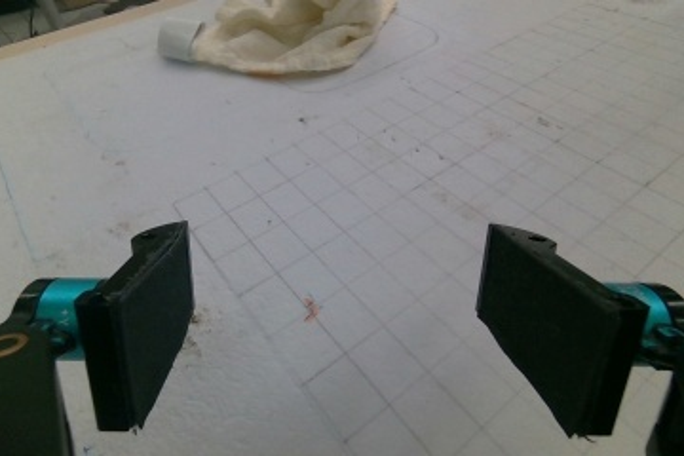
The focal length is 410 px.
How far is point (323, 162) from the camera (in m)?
0.236
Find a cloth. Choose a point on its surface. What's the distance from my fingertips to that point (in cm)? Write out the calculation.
Where the fingertips would meet: at (334, 251), depth ≈ 11.2 cm
Cloth: at (303, 33), depth ≈ 31.3 cm
Forward = object depth − fingertip depth = 31.3 − 11.2 = 20.1 cm
Right of the fingertips ≈ -0.4 cm
Down from the fingertips ≈ -15.4 cm
Total distance = √(forward² + right² + down²) = √(20.1² + (-0.4)² + (-15.4)²) = 25.3 cm
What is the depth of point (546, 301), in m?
0.078
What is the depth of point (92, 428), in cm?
14.0
